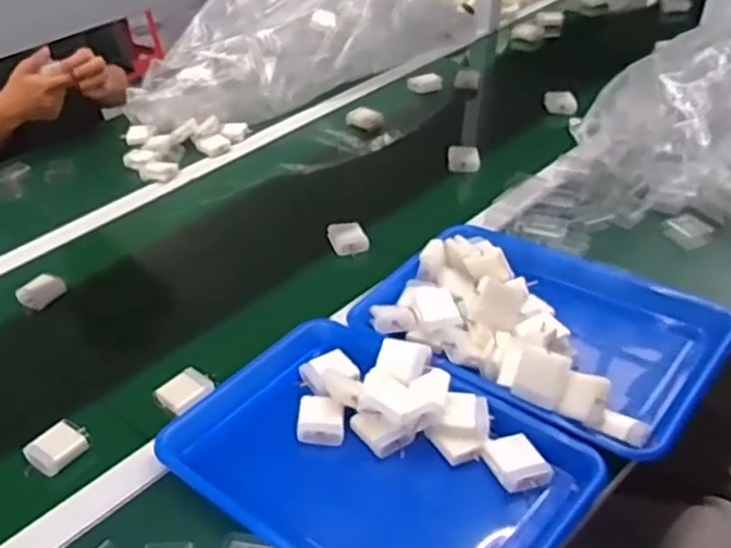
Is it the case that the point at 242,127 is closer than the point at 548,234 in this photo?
No

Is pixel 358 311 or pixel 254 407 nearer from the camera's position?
pixel 254 407

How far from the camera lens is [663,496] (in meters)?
0.919

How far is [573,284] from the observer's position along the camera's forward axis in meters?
0.821

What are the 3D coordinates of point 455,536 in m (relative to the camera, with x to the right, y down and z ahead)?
(0.074, 0.220, 0.580)

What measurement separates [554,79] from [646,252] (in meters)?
0.760

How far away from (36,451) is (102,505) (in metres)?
0.091

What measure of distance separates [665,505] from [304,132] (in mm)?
805

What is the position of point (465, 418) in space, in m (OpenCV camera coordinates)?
(0.084, 0.126, 0.613)

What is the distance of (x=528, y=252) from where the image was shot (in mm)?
858

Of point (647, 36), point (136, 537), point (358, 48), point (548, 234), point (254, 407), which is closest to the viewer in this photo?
point (136, 537)

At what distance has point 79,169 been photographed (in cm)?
108.4

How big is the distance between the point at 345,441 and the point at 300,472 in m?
0.052

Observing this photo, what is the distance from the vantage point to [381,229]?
1651mm

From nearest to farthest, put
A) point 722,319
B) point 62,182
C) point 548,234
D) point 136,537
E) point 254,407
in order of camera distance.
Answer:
point 136,537
point 254,407
point 722,319
point 548,234
point 62,182

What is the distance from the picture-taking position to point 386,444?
2.034 ft

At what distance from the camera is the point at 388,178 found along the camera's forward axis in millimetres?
1619

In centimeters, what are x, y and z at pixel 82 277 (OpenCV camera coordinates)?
(-58.2, 0.7, 139.6)

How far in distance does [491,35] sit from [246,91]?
531 millimetres

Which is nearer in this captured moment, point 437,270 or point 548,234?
point 437,270

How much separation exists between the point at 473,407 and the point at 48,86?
86.8cm

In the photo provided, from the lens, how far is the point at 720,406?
922mm

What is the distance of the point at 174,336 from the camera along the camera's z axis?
1.534m
